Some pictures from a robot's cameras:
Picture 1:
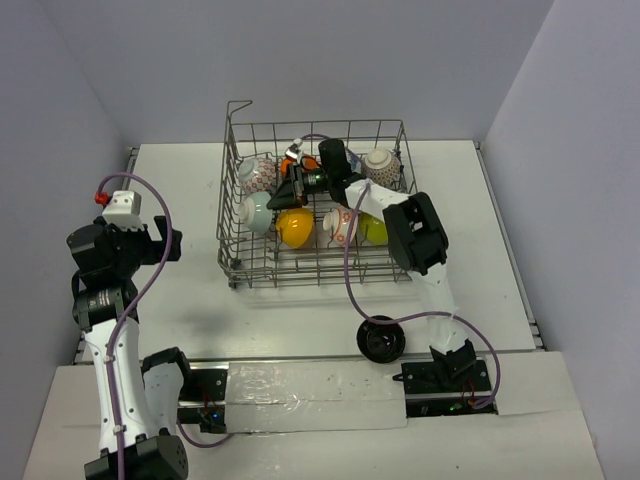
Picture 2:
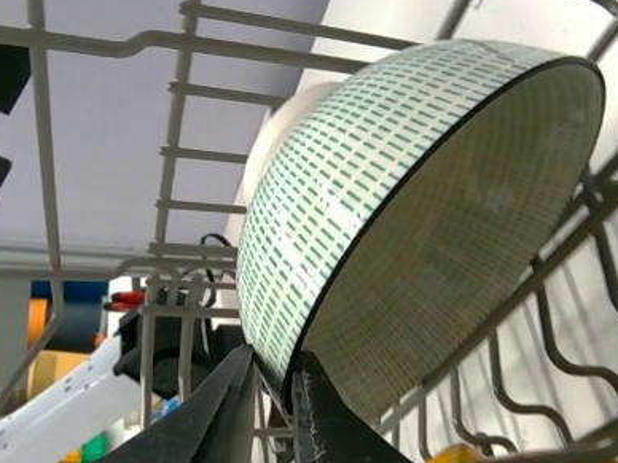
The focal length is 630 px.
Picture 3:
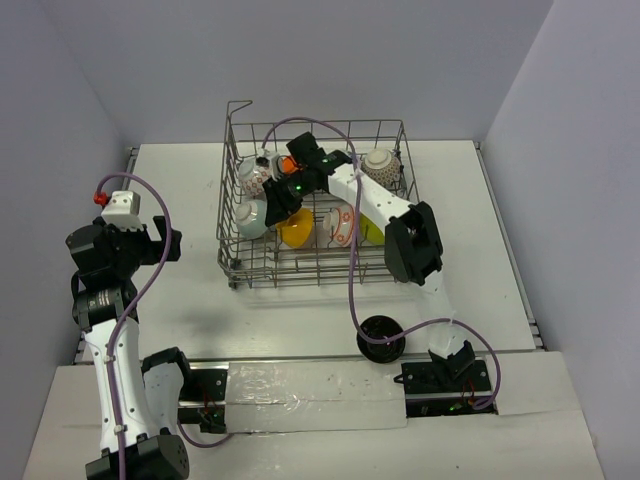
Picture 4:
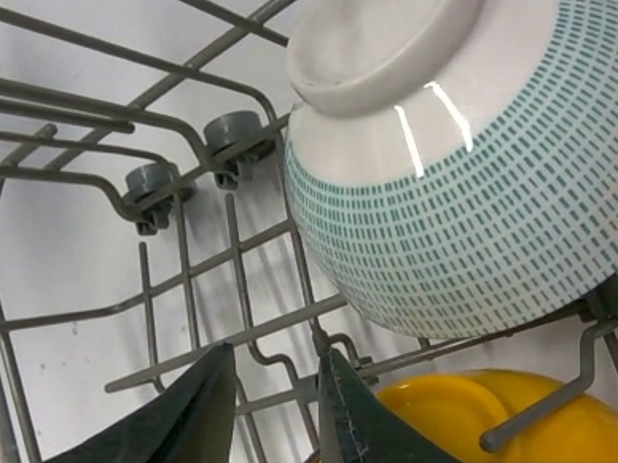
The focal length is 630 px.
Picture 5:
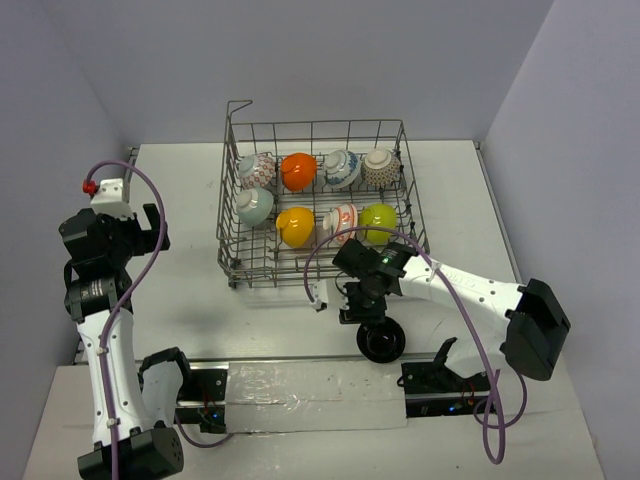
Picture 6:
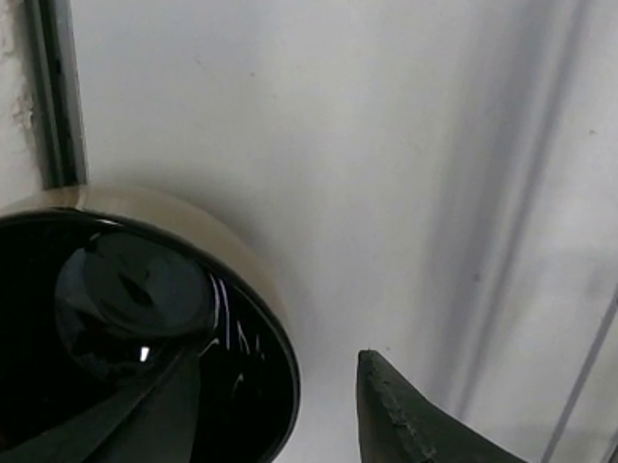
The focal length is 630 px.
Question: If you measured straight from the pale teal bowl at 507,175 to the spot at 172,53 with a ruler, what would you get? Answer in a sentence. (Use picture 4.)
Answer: Between the pale teal bowl at 507,175 and the spot at 172,53, the distance is 24.1 cm.

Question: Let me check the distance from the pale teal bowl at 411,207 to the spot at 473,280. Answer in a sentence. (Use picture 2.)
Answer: The estimated distance from the spot at 473,280 to the pale teal bowl at 411,207 is 3.3 cm.

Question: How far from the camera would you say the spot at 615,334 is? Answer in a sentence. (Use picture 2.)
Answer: The spot at 615,334 appears at a camera distance of 22.2 cm.

